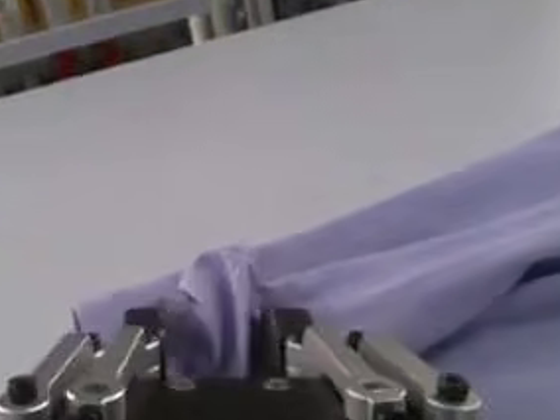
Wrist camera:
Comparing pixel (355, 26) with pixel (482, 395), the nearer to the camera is pixel (482, 395).
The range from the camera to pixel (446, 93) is 423 mm.
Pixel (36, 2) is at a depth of 984 mm.
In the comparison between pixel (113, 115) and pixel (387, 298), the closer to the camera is pixel (387, 298).
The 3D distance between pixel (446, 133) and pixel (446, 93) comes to 55 mm.
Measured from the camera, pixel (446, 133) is 378 mm away.
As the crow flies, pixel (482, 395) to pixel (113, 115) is 324 mm.
